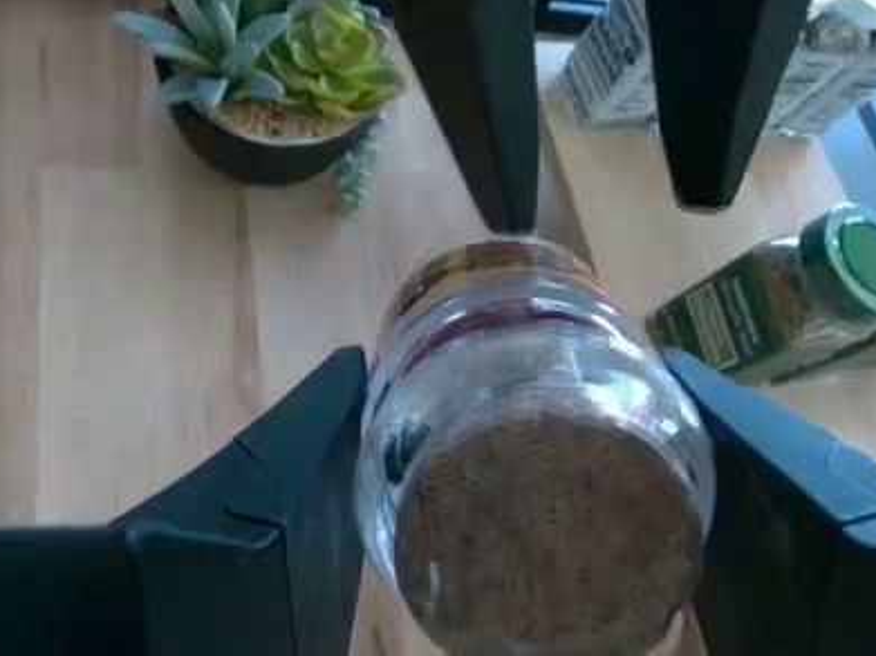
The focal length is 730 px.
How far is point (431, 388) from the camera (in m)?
0.08
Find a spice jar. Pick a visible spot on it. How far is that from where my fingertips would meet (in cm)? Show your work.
Where the fingertips would meet: pixel (513, 379), depth ≈ 10.9 cm
Spice jar: pixel (536, 462), depth ≈ 6.8 cm
Forward = object depth - fingertip depth = 6.8 - 10.9 = -4.1 cm
Right of the fingertips ≈ -0.2 cm
Down from the fingertips ≈ 0.1 cm
Total distance = √(forward² + right² + down²) = √((-4.1)² + (-0.2)² + 0.1²) = 4.1 cm
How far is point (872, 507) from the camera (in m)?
0.06
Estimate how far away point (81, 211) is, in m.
0.32
